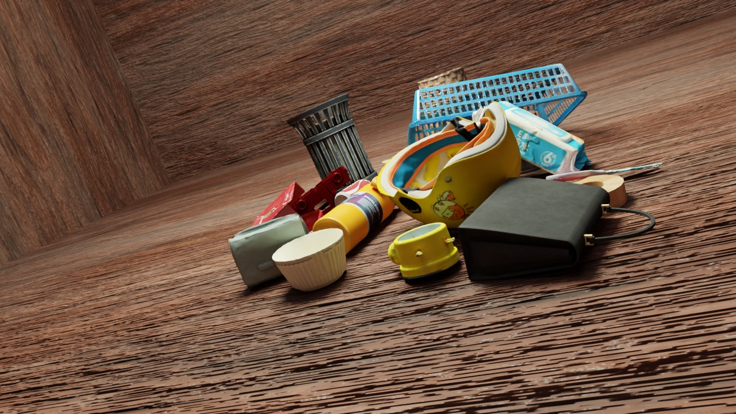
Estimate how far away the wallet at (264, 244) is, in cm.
88.7
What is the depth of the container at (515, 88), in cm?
117.0
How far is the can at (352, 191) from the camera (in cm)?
118.1
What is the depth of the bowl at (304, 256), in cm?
81.9
